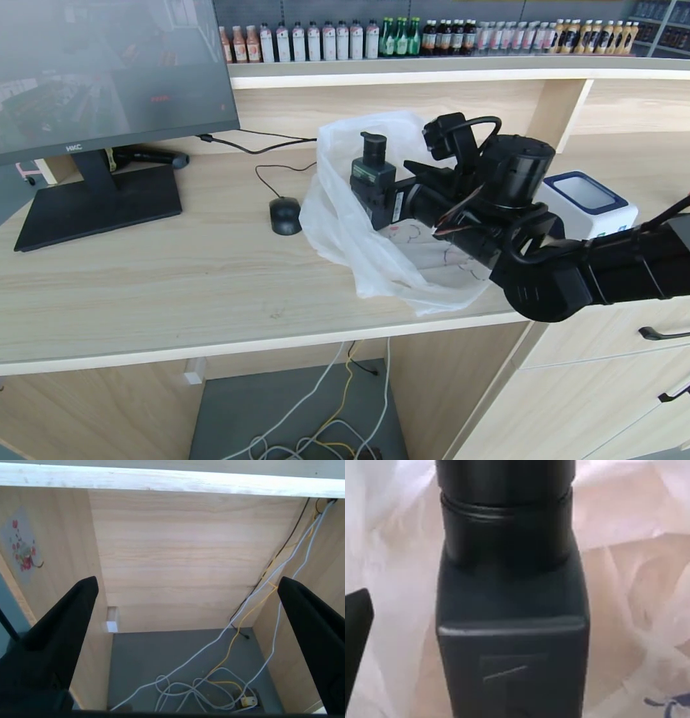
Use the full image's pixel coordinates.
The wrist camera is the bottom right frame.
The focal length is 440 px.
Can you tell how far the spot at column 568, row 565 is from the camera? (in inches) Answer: 4.4
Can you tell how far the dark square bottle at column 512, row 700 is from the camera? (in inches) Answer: 4.3
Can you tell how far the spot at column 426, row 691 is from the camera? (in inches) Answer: 7.6
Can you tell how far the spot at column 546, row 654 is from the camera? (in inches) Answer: 3.9
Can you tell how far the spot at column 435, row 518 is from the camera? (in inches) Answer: 7.9
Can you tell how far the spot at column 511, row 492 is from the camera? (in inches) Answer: 3.9
